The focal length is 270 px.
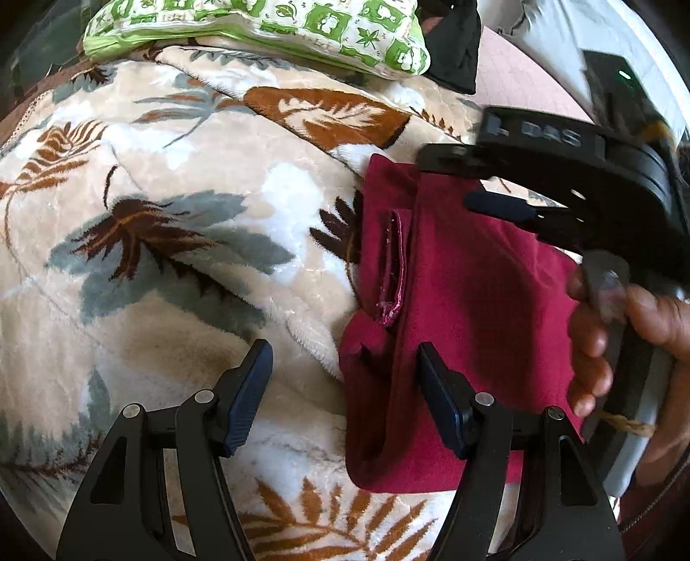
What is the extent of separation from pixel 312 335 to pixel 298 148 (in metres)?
0.144

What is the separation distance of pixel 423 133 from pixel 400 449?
0.899 ft

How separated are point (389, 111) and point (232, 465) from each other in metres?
0.311

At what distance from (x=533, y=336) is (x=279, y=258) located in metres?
0.160

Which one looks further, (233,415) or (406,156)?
(406,156)

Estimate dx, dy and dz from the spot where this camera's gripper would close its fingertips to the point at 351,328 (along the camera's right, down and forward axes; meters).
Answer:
(0.005, -0.011, 0.006)

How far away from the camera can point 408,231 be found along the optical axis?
152mm

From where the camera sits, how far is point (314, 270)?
0.499ft

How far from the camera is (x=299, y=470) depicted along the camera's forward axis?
0.104 meters

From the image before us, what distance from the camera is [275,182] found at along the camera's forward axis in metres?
0.170

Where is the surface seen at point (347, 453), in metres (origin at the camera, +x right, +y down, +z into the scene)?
(0.003, 0.079, 0.106)

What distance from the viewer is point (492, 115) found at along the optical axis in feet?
0.271

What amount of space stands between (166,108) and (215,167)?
11.4 cm

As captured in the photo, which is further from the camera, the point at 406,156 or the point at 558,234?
the point at 406,156

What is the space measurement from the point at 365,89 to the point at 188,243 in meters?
0.307

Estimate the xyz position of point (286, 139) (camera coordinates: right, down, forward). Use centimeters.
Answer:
(-4.4, -11.5, 18.7)

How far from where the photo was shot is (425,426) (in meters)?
0.101

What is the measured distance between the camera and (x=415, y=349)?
11.7cm

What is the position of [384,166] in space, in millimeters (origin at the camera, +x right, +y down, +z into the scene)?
(31, -85, 180)

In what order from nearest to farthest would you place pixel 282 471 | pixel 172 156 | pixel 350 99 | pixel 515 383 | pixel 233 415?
pixel 233 415, pixel 282 471, pixel 515 383, pixel 172 156, pixel 350 99

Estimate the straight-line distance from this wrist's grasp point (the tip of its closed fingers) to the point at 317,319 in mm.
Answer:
21

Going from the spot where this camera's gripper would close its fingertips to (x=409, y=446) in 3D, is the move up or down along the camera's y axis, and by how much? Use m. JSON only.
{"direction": "down", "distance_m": 0.037}

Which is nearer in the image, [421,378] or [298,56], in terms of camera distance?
[421,378]

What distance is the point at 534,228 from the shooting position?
0.472 feet

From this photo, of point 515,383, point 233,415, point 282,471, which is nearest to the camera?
point 233,415

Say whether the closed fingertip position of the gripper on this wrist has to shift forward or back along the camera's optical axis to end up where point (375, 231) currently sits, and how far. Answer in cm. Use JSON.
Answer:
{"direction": "forward", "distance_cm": 2.9}

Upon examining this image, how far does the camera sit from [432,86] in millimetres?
299
